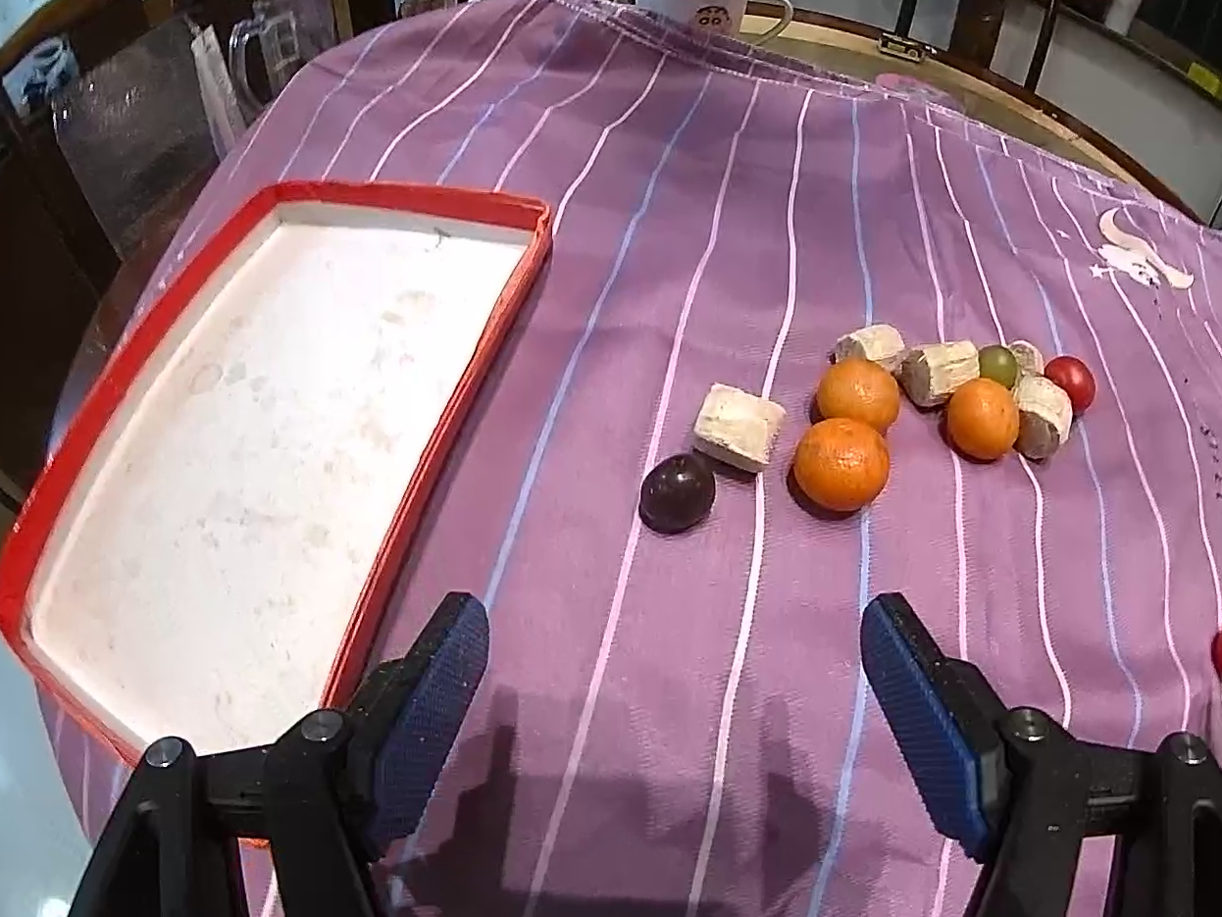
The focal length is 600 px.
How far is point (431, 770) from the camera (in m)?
0.079
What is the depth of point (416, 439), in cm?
22.8
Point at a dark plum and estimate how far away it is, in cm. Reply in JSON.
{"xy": [676, 493], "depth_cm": 20.8}
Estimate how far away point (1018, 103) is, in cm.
66.5
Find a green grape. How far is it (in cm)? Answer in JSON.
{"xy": [997, 366], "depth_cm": 25.6}
